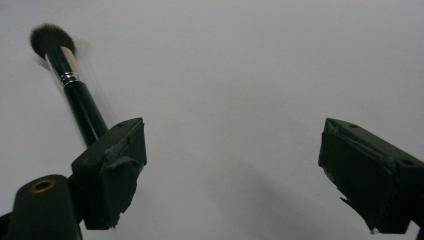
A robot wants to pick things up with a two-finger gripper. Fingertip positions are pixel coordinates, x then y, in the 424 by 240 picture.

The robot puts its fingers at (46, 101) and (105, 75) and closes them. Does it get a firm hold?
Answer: Yes

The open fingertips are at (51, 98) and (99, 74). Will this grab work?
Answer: Yes

